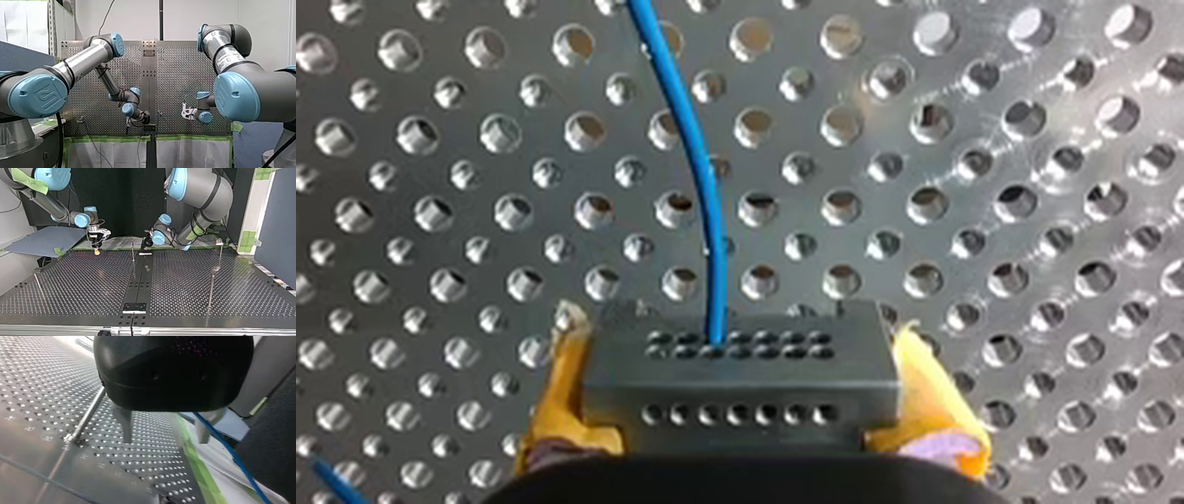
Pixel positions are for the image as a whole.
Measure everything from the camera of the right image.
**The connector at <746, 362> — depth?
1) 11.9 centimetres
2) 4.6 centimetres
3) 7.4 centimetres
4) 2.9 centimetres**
1) 11.9 centimetres

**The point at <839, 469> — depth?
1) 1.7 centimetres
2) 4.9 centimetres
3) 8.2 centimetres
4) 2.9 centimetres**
3) 8.2 centimetres

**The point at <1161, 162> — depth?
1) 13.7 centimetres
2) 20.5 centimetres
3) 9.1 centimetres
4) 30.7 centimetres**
2) 20.5 centimetres

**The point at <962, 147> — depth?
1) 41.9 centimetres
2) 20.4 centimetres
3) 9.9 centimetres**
2) 20.4 centimetres

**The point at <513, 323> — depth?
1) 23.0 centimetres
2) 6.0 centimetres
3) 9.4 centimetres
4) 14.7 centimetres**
1) 23.0 centimetres

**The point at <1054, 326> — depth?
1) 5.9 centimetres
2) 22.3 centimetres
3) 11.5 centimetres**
2) 22.3 centimetres

